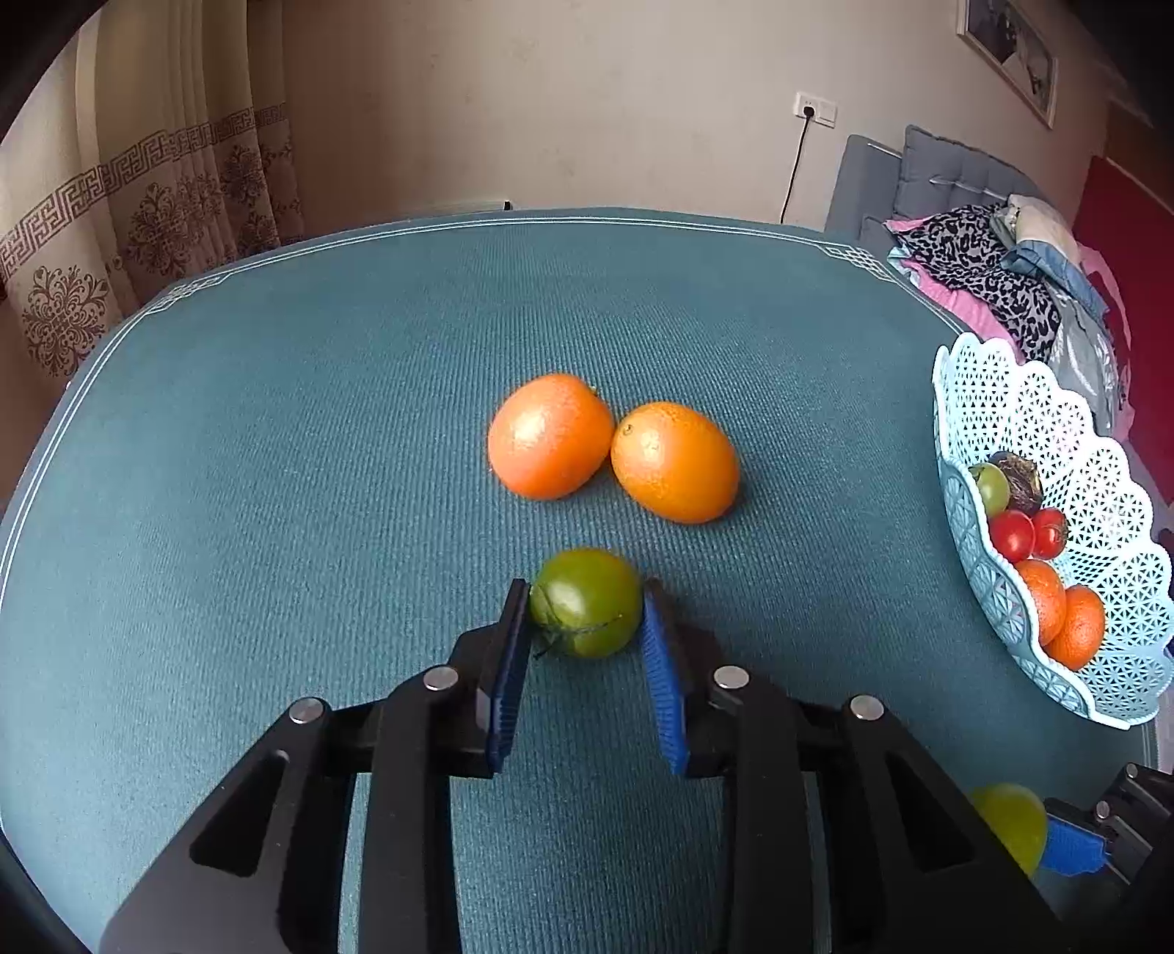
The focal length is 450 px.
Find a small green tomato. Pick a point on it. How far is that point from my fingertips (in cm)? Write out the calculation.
Where the fingertips would meet: at (581, 599), depth: about 13.1 cm
Small green tomato: at (585, 601), depth: about 10.6 cm
Forward = object depth - fingertip depth = 10.6 - 13.1 = -2.5 cm
Right of the fingertips: about 0.1 cm
Down from the fingertips: about -0.6 cm
Straight-line distance = sqrt(forward^2 + right^2 + down^2) = sqrt((-2.5)^2 + 0.1^2 + (-0.6)^2) = 2.6 cm
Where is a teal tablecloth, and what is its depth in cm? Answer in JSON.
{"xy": [295, 476], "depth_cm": 15.0}
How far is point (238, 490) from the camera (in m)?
0.14
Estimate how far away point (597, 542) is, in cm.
14.5
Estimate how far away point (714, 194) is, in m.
1.17
